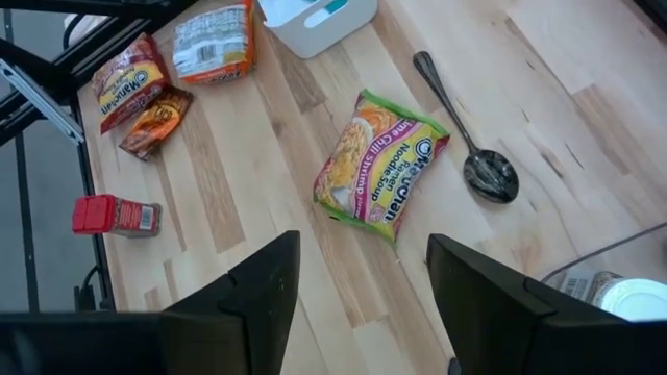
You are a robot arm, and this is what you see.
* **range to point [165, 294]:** 0.457 meters
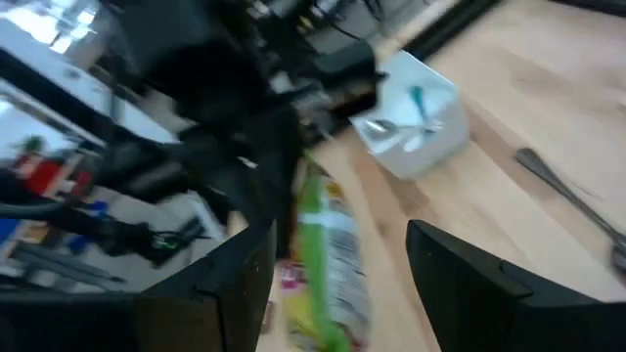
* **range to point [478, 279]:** 0.067 meters
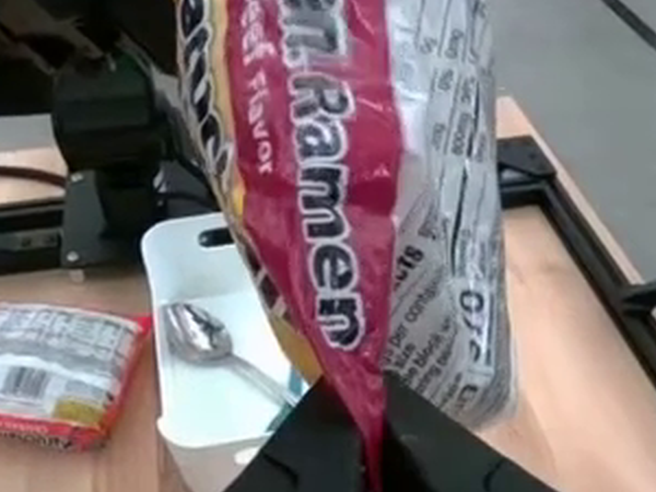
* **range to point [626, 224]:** 1.972 meters
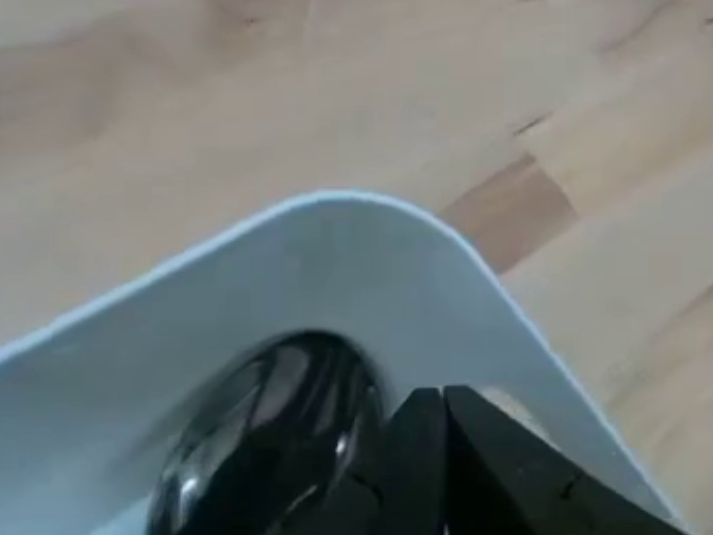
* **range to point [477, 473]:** 0.077 meters
